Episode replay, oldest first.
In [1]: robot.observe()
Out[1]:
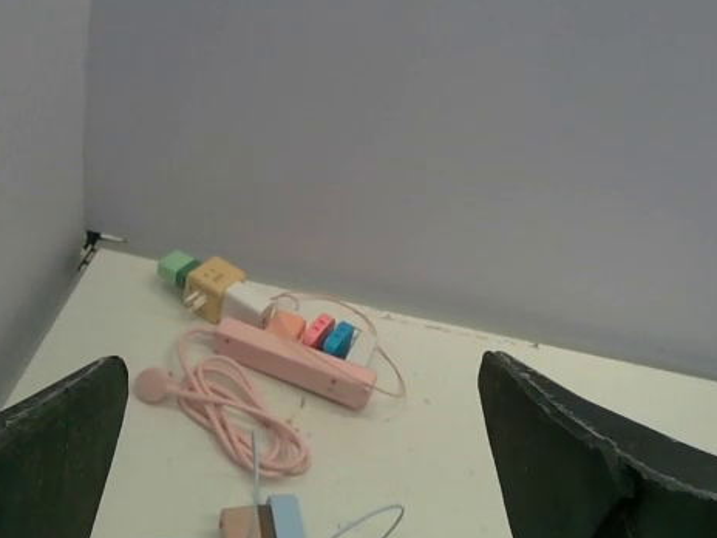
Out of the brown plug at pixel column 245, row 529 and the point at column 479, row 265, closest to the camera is the brown plug at pixel column 245, row 529.
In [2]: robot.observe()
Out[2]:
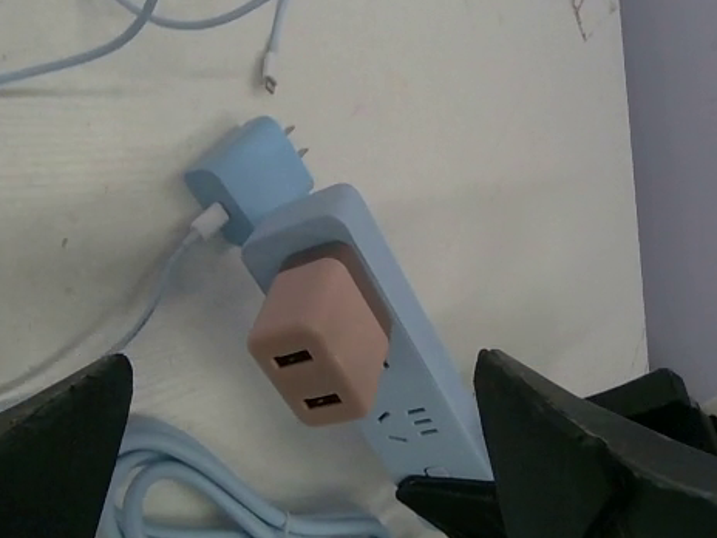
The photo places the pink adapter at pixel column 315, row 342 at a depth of 6.6 inches.
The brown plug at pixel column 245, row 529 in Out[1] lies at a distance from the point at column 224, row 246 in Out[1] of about 17.0 inches.
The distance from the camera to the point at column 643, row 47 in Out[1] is 27.1 inches.
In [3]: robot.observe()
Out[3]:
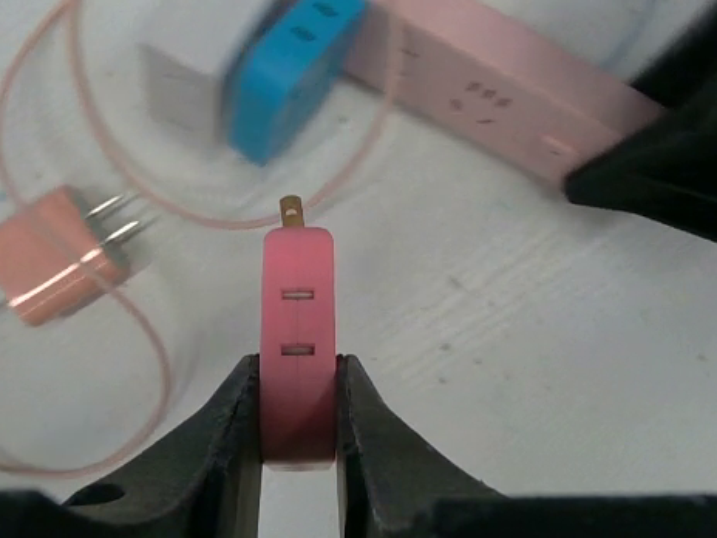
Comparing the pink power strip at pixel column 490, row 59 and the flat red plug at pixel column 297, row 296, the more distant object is the pink power strip.
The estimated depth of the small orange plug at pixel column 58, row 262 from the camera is 9.0 inches.
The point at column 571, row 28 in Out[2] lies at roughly 20.4 inches from the camera.
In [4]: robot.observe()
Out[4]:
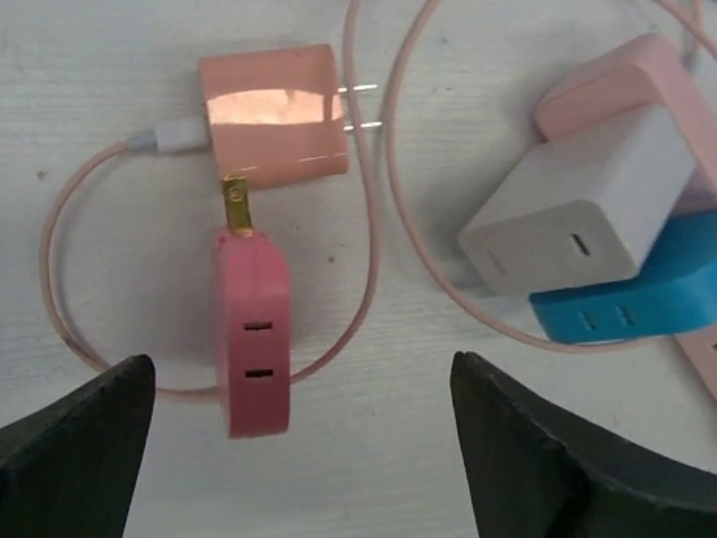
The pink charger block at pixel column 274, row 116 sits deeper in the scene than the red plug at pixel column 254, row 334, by 1.2 inches.
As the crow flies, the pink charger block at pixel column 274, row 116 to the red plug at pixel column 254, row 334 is 2.7 inches.
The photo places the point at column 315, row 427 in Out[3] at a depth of 5.0 inches.
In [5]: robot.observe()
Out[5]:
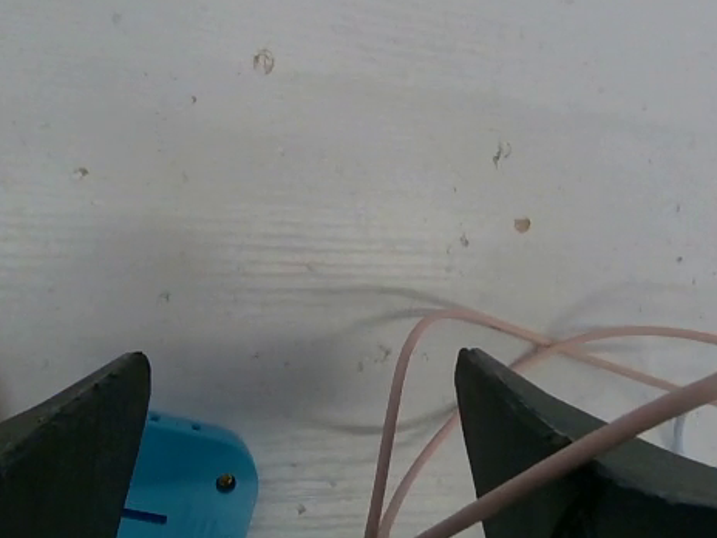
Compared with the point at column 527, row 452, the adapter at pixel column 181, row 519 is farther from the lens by 2.8 inches.
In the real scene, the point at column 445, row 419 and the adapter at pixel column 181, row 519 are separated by 3.6 inches, point to point.
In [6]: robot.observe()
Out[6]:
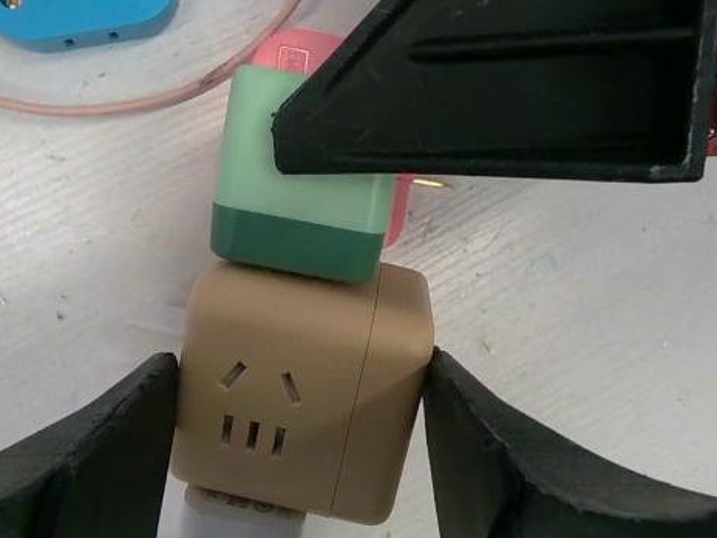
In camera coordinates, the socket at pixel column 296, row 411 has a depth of 5.4 inches.
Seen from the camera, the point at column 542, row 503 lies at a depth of 2.7 inches.
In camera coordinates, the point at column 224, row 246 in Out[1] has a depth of 34.1 inches.
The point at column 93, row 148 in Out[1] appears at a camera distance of 30.7 inches.
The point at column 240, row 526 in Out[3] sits 3.4 inches from the camera.
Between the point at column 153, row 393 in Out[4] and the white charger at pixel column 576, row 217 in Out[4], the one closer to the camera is the point at column 153, row 393 in Out[4].
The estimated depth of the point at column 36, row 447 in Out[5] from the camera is 3.5 inches.
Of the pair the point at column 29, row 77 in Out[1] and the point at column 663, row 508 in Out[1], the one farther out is the point at column 29, row 77 in Out[1].
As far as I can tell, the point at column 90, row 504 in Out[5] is 4.3 inches from the camera.
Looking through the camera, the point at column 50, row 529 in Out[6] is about 3.0 inches away.
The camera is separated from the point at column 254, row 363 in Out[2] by 11.3 inches.
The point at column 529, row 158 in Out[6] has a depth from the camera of 4.4 inches.
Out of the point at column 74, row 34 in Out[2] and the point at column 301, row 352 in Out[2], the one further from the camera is the point at column 74, row 34 in Out[2].
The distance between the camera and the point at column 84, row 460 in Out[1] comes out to 4.7 inches.
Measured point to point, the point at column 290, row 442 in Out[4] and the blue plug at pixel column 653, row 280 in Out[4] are 5.4 inches apart.
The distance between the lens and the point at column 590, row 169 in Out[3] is 9.2 inches.
